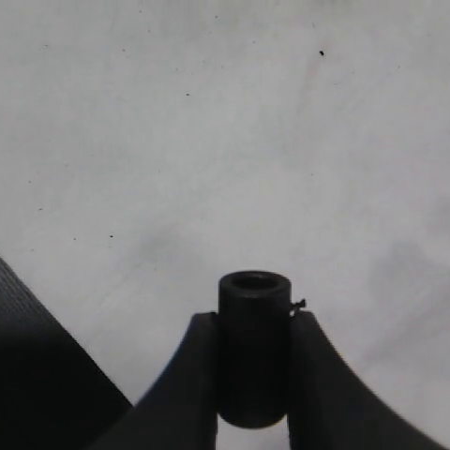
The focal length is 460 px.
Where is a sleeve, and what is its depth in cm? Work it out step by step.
Location: (253, 346)
Edge pixels: (252, 428), (257, 271)
Size in pixels = √((257 − 252)² + (428 − 271)²) = 157 px
True size ≈ 3.6 cm
Distance = focal length × true size / size in pixels = 460 × 3.6 / 157 = 10.5 cm
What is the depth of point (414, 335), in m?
0.311
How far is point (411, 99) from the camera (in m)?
0.319
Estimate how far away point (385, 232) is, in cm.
31.4
